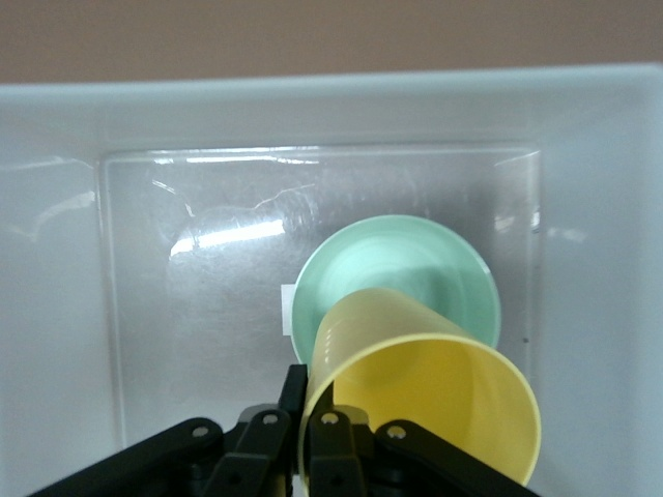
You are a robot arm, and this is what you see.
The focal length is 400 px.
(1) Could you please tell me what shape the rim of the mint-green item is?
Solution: The rim of the mint-green item is round.
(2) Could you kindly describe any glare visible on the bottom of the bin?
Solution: Bright white streaks of reflected light.
(3) Could you estimate how far the surface at (x=298, y=136) is from the camera?
Solution: 24.8 centimeters.
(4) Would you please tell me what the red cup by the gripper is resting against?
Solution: The cup by the gripper is actually yellow rather than red, and it overlaps a mint-green round dish in view.
